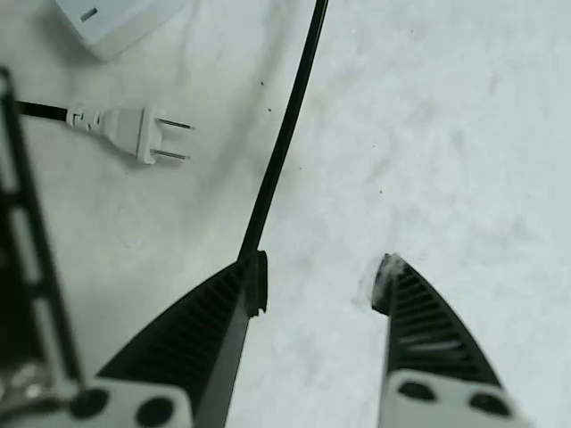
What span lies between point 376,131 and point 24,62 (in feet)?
0.51

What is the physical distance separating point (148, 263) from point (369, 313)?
101 millimetres

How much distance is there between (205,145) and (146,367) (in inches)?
4.49

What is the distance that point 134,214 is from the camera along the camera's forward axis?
0.18m

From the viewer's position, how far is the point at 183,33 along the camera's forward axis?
0.580ft

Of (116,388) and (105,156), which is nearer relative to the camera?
(116,388)

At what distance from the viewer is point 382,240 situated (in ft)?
0.59

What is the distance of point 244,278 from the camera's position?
117 mm

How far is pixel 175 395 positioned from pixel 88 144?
137 mm

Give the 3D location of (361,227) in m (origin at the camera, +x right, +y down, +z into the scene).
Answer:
(0.036, 0.009, 0.181)

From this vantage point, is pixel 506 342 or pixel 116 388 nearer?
pixel 116 388

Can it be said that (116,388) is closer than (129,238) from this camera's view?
Yes

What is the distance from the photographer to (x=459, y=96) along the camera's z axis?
18.1cm

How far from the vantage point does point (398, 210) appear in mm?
181

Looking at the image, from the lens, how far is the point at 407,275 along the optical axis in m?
0.12

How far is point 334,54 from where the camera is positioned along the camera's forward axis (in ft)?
0.59

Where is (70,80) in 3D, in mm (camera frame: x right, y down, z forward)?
(-91, -55, 176)

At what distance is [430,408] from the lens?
0.07 m

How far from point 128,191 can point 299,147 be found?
7.8cm

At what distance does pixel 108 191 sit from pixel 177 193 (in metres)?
0.03

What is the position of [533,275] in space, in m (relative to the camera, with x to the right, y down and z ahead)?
(0.114, 0.031, 0.183)
